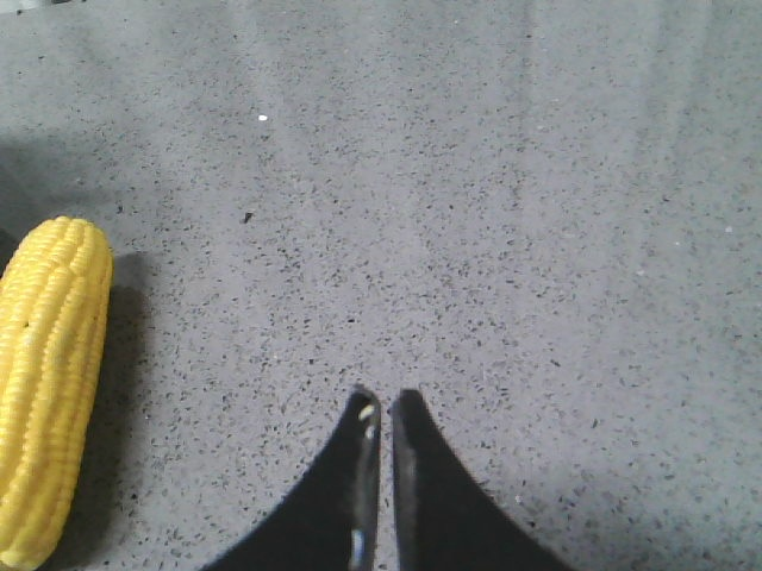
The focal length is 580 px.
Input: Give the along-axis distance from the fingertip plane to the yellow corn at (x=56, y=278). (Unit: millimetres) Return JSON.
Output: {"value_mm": 132}
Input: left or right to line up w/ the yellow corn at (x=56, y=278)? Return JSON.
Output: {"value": "left"}
